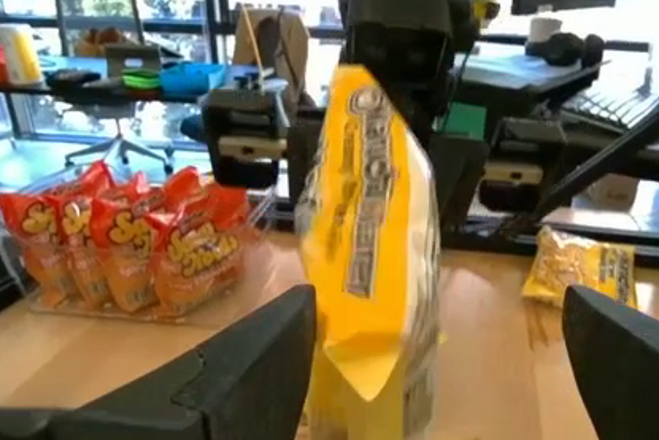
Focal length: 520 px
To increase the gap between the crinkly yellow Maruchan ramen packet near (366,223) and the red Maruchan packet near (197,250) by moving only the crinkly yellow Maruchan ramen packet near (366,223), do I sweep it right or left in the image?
right
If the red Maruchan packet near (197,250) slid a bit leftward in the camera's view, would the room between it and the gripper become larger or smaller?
larger
